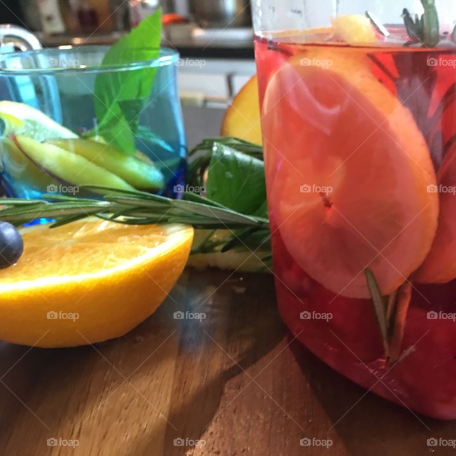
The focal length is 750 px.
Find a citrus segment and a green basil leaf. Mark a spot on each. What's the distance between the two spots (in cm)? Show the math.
Citrus segment: at (346, 174), depth ~ 18.9 cm
Green basil leaf: at (127, 83), depth ~ 28.3 cm
Difference in the image plane ~ 8.7 cm
Depth difference = 28.3 - 18.9 = 9.4 cm
Total distance = sqrt(difference in the image plane**2 + depth difference**2) = sqrt(8.7**2 + 9.4**2) = 12.8 cm
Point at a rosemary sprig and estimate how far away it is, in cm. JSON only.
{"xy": [379, 308], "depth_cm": 19.4}
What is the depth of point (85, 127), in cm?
29.4
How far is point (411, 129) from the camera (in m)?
0.176
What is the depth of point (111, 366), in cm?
22.7
